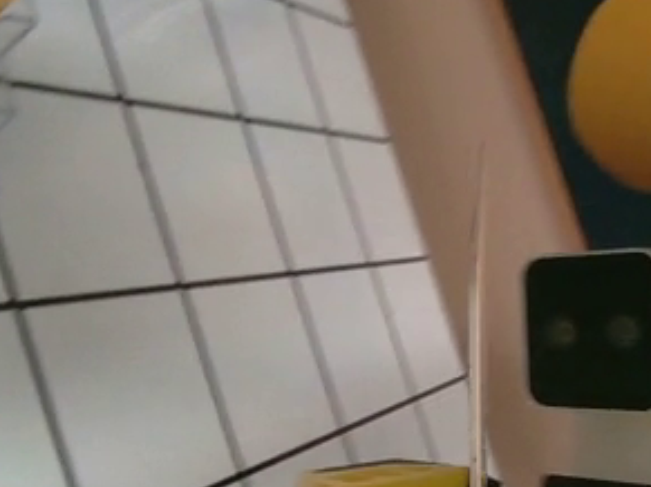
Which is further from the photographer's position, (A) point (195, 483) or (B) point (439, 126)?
(B) point (439, 126)

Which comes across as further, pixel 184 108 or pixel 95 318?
pixel 184 108

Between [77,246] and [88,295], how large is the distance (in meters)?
0.023

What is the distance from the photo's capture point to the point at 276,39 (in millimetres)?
630

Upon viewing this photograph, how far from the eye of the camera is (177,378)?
43.5 cm

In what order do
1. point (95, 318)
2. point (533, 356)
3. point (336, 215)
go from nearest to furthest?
1. point (533, 356)
2. point (95, 318)
3. point (336, 215)

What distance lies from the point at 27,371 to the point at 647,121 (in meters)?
0.509

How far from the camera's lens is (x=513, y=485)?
71.3cm

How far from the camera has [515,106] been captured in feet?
2.422

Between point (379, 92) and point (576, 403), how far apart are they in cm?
56.4

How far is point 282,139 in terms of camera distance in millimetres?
593

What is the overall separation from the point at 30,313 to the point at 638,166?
0.489m

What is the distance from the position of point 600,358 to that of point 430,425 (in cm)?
41.8

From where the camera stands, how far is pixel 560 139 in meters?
0.720

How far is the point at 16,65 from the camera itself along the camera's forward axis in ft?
1.394

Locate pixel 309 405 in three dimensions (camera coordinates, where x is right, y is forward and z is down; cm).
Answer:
(-0.8, 51.4, 9.4)

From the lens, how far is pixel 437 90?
773mm

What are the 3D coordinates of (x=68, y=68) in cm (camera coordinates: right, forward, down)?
(-12.0, 45.1, -8.3)

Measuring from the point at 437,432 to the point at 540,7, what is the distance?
0.360 meters

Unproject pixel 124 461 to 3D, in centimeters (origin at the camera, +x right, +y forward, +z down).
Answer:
(-8.5, 39.1, 9.4)

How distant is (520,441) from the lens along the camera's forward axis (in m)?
0.734

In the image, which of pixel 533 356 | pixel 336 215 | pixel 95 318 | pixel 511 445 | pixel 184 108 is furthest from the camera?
pixel 511 445

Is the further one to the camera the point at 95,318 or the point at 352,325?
the point at 352,325
